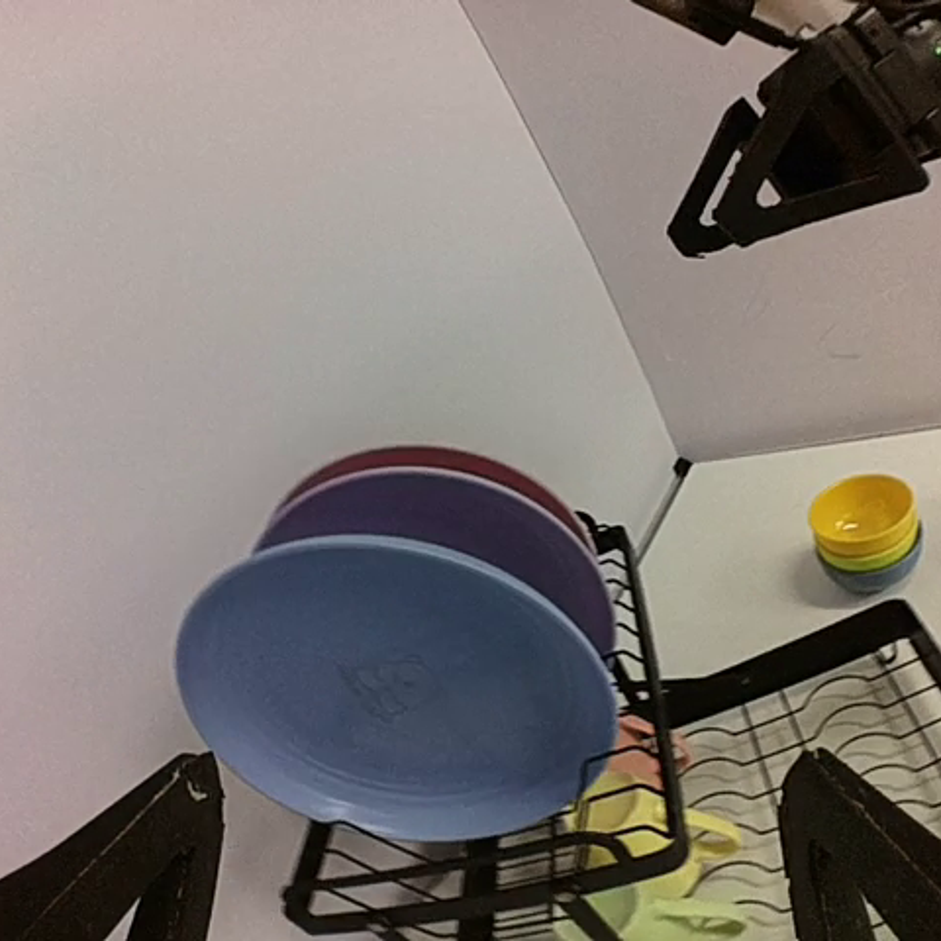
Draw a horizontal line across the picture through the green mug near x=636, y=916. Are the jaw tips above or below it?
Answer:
Above.
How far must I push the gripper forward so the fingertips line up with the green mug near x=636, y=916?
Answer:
0.113 m.
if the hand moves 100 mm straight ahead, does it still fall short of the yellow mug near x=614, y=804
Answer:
Yes.
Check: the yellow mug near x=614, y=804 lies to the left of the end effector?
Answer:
No.
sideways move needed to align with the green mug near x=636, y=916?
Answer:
Right by 0.077 m.
